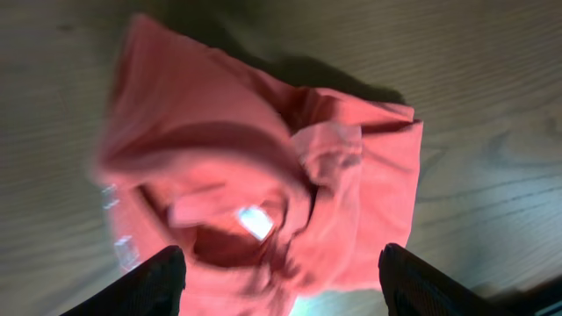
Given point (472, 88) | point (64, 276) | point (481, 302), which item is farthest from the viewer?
point (472, 88)

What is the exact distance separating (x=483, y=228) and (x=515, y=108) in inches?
4.98

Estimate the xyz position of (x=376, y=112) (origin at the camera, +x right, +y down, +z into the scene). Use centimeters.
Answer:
(7.0, -3.4, 21.4)

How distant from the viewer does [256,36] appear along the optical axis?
0.698 ft

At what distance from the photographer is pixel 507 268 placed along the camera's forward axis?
0.32 meters

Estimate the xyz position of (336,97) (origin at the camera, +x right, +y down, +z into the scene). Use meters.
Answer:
(0.038, -0.043, 0.201)

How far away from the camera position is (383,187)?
228 mm

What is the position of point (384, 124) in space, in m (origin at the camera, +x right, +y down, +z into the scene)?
(0.079, -0.027, 0.223)

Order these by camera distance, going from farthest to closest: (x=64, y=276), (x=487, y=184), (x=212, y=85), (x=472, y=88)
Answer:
(x=487, y=184) > (x=472, y=88) > (x=64, y=276) > (x=212, y=85)

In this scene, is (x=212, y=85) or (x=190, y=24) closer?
(x=212, y=85)

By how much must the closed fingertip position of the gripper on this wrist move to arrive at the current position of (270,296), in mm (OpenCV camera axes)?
(-8, 63, 103)

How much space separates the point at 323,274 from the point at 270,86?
0.458 feet

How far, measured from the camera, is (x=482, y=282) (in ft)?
1.03

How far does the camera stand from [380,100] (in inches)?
9.65

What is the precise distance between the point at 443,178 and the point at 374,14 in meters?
0.17

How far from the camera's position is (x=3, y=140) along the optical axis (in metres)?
0.19

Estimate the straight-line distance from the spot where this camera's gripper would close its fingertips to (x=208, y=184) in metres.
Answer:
0.08

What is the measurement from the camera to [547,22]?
26.8 centimetres

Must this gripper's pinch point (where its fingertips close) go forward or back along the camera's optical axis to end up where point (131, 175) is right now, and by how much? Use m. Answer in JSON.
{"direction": "forward", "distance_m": 0.044}

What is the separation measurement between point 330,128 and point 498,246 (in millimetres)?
265

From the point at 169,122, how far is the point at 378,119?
0.15 metres

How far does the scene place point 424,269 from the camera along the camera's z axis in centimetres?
7.5

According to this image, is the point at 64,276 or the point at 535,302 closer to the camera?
the point at 64,276

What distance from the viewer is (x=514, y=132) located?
0.931 ft

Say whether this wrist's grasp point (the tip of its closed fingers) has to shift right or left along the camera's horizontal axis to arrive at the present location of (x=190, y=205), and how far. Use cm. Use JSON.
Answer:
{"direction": "left", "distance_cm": 5.0}

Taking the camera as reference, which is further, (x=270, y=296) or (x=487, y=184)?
(x=487, y=184)

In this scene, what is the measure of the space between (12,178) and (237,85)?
172mm
